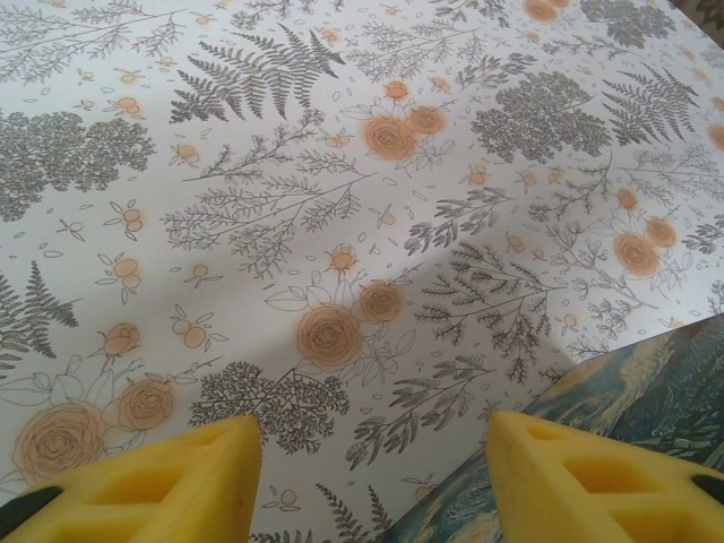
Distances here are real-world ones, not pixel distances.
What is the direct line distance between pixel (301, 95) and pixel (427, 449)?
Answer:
27.9 cm
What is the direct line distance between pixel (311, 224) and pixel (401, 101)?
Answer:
15.0 cm
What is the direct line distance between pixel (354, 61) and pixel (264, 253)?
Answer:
20.7 cm
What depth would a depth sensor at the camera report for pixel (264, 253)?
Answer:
28.7 cm
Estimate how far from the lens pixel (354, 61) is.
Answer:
38.6 cm
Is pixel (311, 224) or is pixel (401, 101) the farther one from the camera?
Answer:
pixel (401, 101)
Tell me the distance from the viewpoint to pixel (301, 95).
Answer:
35.5 cm
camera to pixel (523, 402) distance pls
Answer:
27.9 cm
